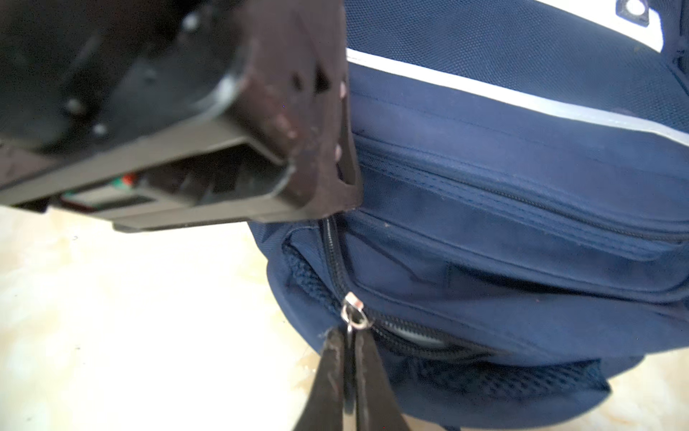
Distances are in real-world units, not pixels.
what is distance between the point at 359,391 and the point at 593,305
0.099 meters or so.
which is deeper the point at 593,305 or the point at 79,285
The more distant is the point at 79,285.
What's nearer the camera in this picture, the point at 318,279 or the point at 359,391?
The point at 359,391 is closer to the camera.
